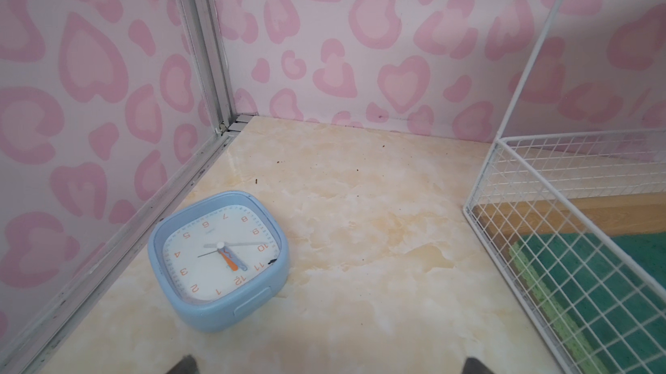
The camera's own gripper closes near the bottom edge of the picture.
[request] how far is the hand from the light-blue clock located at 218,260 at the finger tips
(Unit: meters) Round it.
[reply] 0.13 meters
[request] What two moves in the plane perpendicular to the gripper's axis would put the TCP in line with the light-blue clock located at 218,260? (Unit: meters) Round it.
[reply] left 0.08 meters; down 0.03 meters
